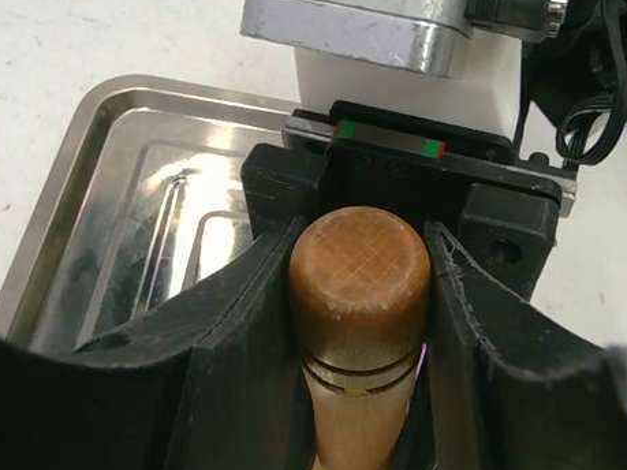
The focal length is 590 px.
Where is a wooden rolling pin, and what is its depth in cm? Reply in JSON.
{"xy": [361, 267], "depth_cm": 10.4}
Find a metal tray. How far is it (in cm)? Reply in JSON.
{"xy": [140, 226], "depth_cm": 34.0}
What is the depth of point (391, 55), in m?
0.106
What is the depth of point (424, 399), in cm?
15.6
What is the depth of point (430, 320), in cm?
11.7
